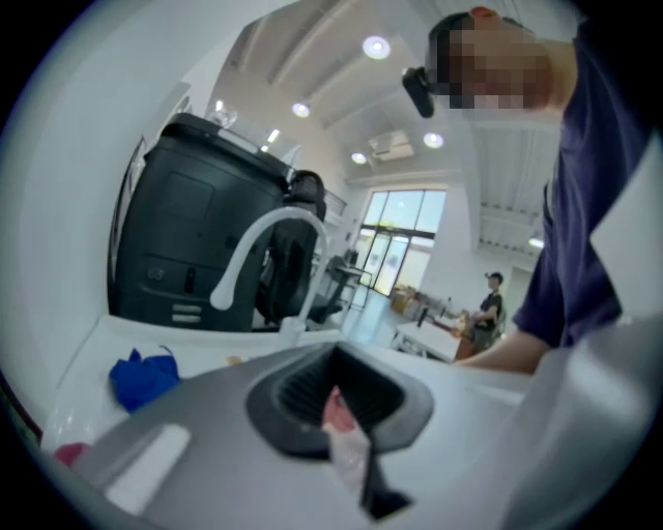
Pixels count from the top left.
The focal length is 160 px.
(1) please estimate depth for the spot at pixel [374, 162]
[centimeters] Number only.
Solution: 540.8
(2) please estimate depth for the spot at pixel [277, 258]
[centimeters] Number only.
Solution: 82.9
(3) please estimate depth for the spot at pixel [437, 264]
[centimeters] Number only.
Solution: 397.0
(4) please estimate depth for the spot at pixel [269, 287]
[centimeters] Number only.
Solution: 81.1
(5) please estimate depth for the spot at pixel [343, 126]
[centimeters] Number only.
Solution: 430.7
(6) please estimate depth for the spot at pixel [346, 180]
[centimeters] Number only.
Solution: 649.9
